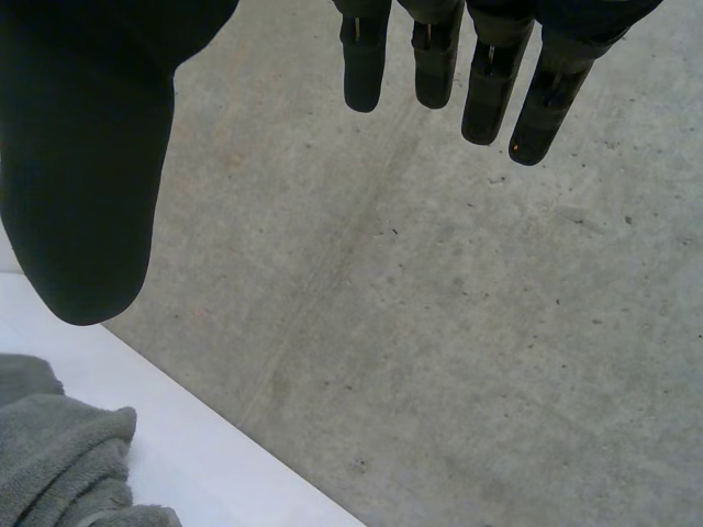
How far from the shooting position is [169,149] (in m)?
0.842

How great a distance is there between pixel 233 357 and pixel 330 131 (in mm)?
430

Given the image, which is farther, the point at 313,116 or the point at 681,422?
the point at 313,116

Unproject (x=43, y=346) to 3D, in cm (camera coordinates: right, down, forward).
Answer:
(-48.7, 13.8, 68.5)

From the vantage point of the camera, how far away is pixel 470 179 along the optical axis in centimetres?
67.8

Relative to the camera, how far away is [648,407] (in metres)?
0.587

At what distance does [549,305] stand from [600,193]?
0.179m

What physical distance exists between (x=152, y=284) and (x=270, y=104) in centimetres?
40.6

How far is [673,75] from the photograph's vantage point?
2.019 ft

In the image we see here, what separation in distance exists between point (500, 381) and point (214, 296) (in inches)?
19.69

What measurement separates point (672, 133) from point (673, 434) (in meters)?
0.417

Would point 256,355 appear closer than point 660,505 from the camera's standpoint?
No

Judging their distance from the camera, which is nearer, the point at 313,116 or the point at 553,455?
the point at 553,455

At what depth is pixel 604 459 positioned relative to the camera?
59.5 cm

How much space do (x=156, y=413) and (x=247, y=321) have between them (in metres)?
0.201

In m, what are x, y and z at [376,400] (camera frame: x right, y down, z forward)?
(0.045, 0.223, 0.687)

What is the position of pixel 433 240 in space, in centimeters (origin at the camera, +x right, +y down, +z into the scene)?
(13.5, -3.0, 68.5)

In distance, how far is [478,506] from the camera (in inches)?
24.88

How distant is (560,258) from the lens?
2.077 feet

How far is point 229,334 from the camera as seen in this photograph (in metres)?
0.766

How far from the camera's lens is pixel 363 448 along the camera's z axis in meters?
0.685
